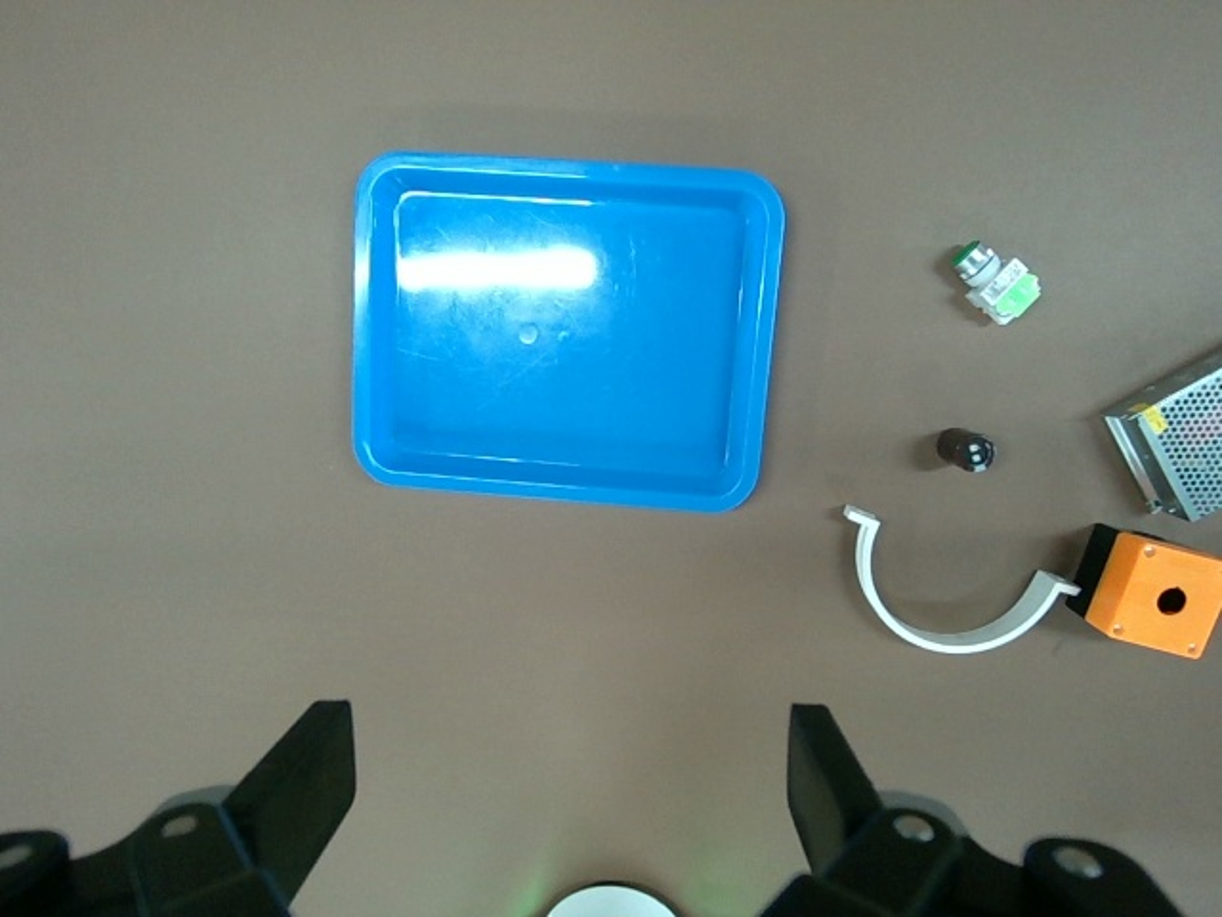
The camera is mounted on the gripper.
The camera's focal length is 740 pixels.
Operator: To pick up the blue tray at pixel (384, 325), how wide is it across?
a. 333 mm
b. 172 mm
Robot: a
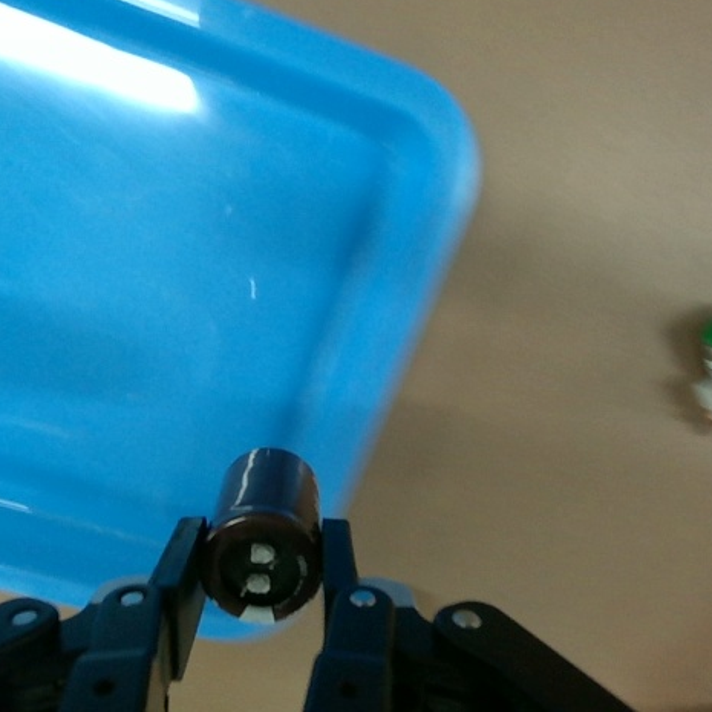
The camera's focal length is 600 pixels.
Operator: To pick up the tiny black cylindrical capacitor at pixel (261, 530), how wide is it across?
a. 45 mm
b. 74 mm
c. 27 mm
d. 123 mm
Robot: c
